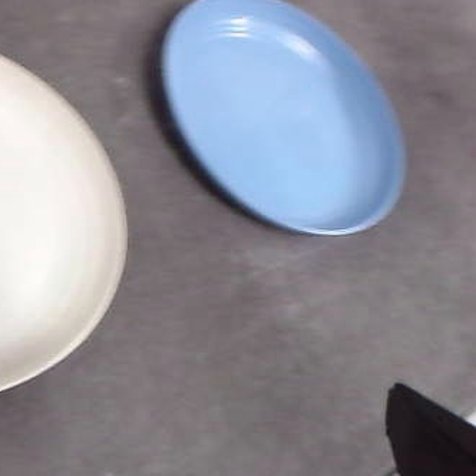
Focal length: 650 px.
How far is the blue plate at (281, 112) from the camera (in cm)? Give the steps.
Actual span ~ 20.7 cm
Opposite edges: (181, 13), (383, 215)
Apparent span = sqrt((383 - 181)**2 + (215 - 13)**2) = 286 px
Depth = focal length * actual span / apparent span = 650 * 20.7 / 286 = 47.0 cm
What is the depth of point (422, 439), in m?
0.105
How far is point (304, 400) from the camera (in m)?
0.406
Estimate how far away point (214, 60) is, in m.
0.483
